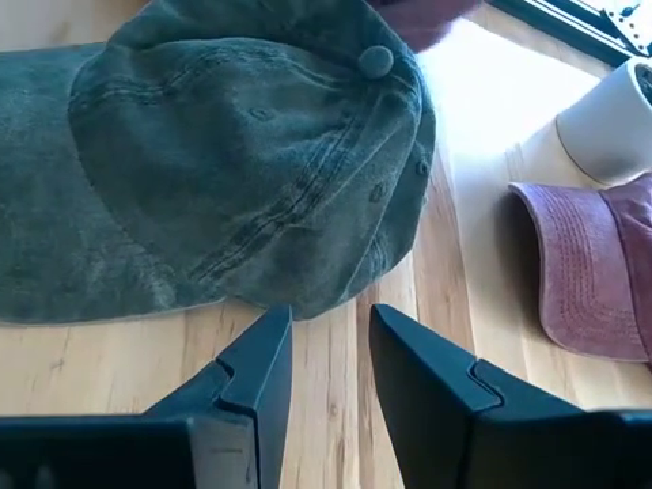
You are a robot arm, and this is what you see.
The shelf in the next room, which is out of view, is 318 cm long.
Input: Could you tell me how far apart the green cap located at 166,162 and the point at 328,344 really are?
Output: approximately 5.1 inches
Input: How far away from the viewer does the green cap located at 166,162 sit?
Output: approximately 6.6 inches
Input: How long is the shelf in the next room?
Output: The shelf in the next room is 318 cm long.
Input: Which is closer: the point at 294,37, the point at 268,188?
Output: the point at 268,188
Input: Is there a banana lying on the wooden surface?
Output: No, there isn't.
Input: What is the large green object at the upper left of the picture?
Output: A baseball cap
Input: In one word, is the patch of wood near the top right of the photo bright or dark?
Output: Bright
